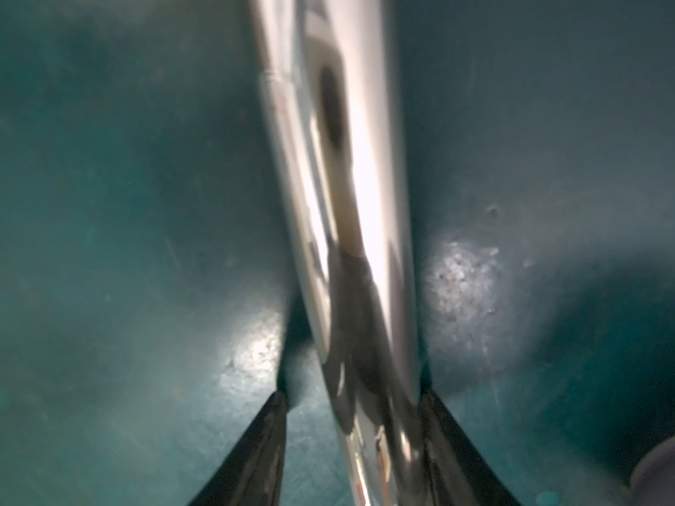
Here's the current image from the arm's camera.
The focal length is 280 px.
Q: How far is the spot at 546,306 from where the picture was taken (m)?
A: It's about 0.080 meters away.
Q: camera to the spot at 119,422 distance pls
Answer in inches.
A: About 4.2 inches.
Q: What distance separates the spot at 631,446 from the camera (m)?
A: About 0.100 meters.
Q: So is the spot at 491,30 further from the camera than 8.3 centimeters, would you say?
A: No
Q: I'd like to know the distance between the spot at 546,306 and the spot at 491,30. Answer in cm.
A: Estimated: 6.7 centimeters.
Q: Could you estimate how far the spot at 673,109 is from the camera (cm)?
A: Its depth is about 6.0 centimeters.
